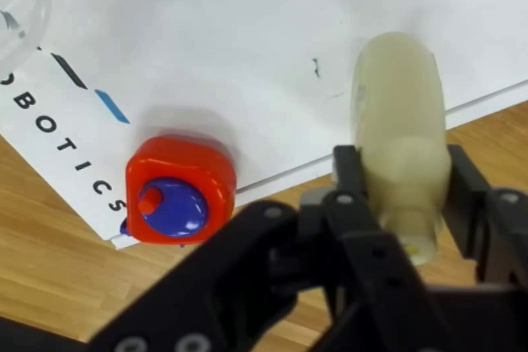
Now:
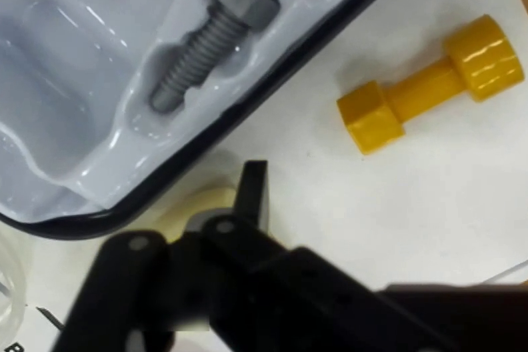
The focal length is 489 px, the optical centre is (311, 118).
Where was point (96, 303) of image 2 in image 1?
on the gripper
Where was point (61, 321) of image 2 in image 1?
[80, 77]
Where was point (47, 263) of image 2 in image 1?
[66, 0]
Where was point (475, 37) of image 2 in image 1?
out of view
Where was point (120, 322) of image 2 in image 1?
on the gripper
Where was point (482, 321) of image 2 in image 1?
on the gripper
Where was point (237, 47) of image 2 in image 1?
out of view
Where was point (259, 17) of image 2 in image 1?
out of view
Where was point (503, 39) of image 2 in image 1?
out of view
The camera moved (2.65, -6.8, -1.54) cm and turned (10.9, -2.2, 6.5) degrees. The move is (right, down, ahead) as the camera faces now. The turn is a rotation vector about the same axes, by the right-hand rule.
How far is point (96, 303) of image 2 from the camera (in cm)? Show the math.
Same point in image 1: it moves with the camera, so can't triangulate
Depth by eye ≈ 9.0 cm
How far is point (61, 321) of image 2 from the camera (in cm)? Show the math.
Same point in image 1: (80, 77)
Lens distortion: small
Corrected for the turn = (80, 77) rotated by (-10.9, 2.2, -6.5) degrees = (103, 195)
Disparity in y = 195 − 321 = -126 px
Pixels from centre = 195 − 118 = 77 px
Depth = (focal length × move down − pixels from centre × move ahead) / disparity = (489 × (-6.8) − 77 × (-1.54)) / (-126) = (-3325.2 − (-118.58)) / (-126) = -3206.62 / (-126) = 25.4 cm
